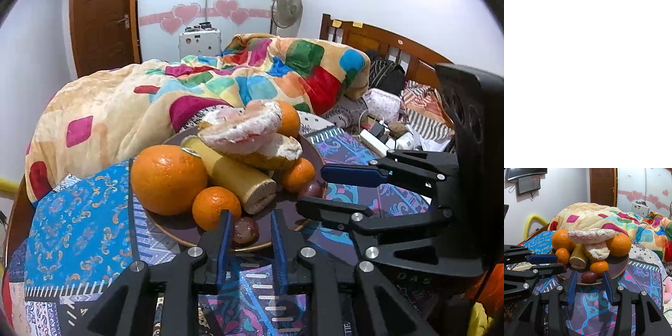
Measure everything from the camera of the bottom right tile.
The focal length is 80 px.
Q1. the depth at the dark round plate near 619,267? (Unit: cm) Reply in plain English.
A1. The camera sees the dark round plate near 619,267 at a depth of 14.9 cm.

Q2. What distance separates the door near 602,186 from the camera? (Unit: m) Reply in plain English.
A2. The door near 602,186 has a depth from the camera of 1.844 m.

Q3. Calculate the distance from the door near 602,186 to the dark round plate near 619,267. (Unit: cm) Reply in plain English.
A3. The Euclidean distance from the door near 602,186 to the dark round plate near 619,267 measures 272.3 cm.

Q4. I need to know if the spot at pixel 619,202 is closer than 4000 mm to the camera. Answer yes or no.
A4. yes

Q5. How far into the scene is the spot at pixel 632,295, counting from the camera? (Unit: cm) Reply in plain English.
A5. The spot at pixel 632,295 appears at a camera distance of 6.4 cm.

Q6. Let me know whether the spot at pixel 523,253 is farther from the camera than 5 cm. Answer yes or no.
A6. yes

